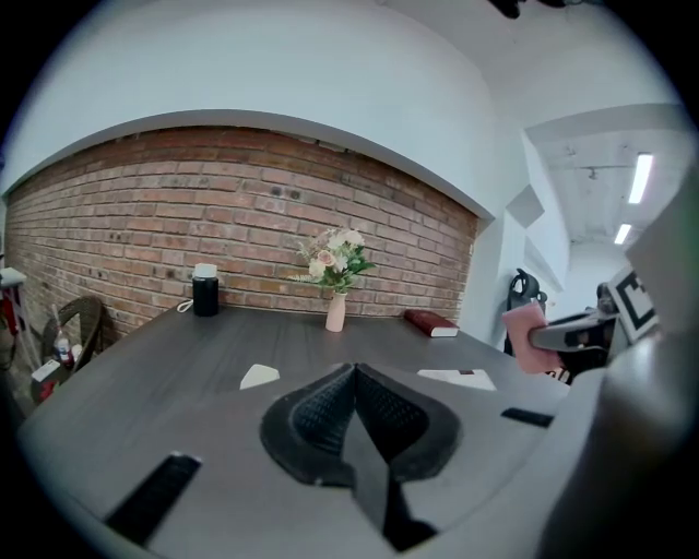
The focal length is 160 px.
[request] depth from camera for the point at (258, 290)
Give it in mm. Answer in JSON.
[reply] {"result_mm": 563}
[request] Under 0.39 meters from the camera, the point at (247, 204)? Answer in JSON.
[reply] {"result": false}
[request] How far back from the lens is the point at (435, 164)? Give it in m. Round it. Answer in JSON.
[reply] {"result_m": 0.56}
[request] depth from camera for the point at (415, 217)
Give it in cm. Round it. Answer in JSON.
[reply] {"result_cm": 73}
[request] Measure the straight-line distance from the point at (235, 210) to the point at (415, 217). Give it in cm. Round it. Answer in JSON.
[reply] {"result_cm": 76}
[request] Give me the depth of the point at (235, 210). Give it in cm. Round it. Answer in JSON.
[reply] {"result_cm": 49}
